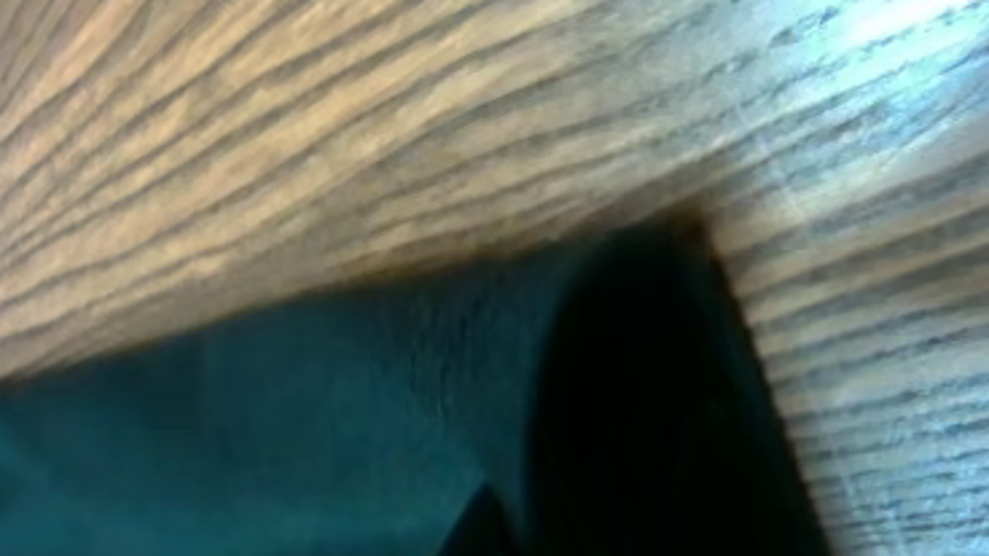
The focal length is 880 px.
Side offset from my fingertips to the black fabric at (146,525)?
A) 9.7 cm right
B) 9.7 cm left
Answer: B)
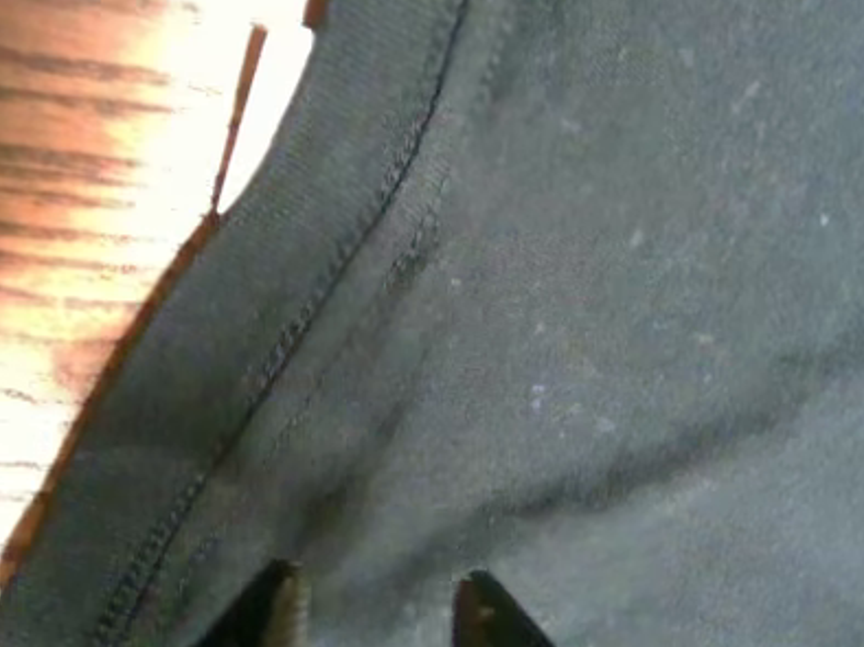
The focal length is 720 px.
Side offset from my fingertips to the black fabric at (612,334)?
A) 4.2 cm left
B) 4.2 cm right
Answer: B)
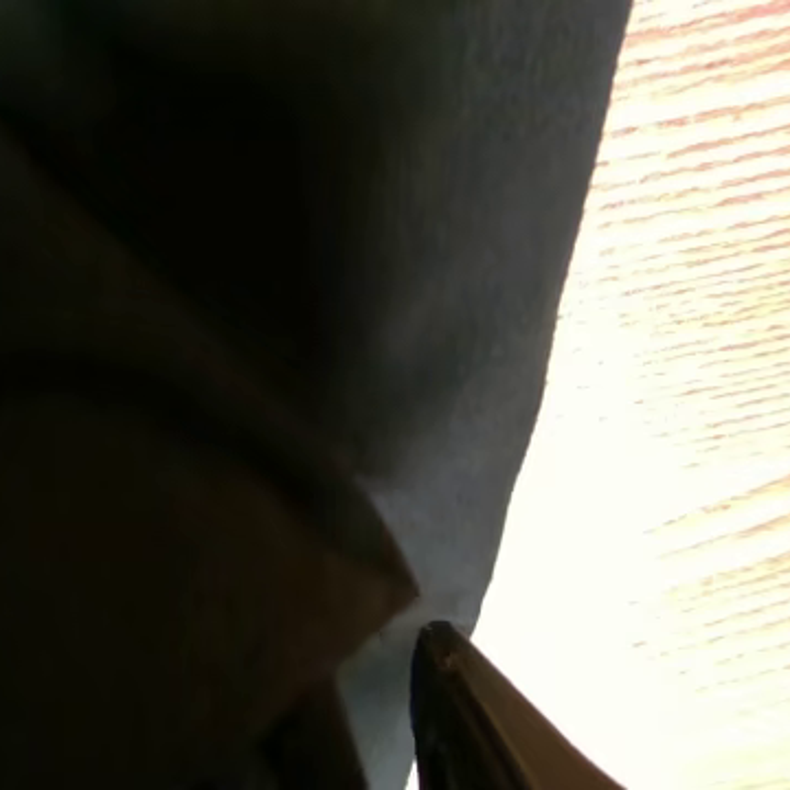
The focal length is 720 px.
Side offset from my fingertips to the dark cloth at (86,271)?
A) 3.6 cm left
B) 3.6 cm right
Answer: A)
